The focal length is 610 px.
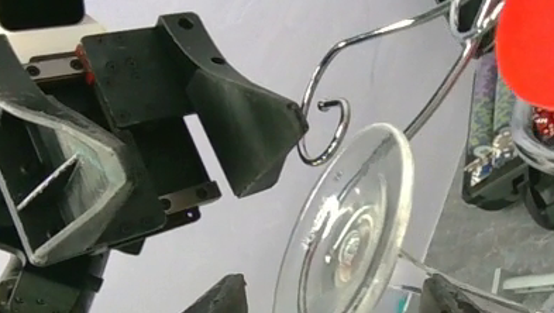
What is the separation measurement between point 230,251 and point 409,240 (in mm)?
274

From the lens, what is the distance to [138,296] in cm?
86.8

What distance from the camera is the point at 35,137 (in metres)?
0.26

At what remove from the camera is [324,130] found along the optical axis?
0.91 metres

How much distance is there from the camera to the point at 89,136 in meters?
0.22

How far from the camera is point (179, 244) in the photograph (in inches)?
34.53

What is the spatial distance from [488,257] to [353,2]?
0.43 metres

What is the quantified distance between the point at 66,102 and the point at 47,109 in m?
0.07

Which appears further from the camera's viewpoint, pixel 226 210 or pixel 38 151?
pixel 226 210

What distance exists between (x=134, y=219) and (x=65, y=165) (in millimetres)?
49

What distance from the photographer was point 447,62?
37.06 inches

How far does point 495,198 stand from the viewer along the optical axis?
2.199 feet

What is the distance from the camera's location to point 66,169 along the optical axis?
0.786 feet

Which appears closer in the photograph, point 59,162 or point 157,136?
point 59,162

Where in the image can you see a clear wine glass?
(343, 247)

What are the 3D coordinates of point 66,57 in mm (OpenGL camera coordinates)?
(-100, 47, -311)

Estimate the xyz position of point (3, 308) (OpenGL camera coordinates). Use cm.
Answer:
(-17.4, -9.8, -40.1)
